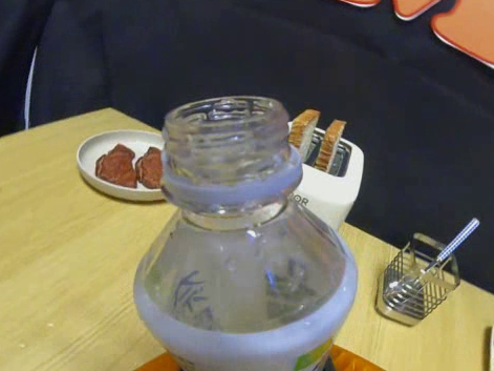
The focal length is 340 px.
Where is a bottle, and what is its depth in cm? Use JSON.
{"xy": [244, 280], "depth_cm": 8.0}
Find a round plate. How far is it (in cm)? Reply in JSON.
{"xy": [120, 192], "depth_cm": 46.8}
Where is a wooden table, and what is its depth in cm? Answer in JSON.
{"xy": [2, 268], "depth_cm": 30.3}
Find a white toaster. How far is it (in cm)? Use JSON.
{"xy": [329, 178], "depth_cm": 34.5}
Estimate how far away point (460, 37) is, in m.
0.392
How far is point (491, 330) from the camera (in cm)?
41.5
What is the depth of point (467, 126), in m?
0.449
